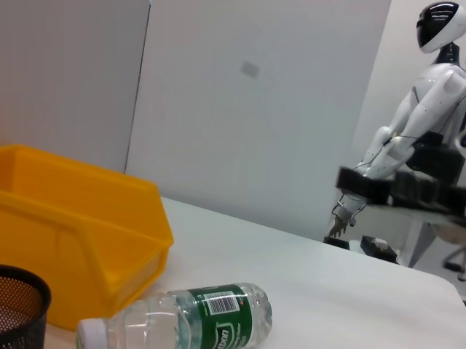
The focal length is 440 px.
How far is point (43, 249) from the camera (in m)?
0.390
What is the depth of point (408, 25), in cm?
256.7
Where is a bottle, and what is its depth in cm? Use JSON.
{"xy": [191, 318], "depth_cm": 38.8}
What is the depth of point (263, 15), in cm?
78.1
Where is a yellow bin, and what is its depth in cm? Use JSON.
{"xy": [80, 232], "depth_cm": 37.4}
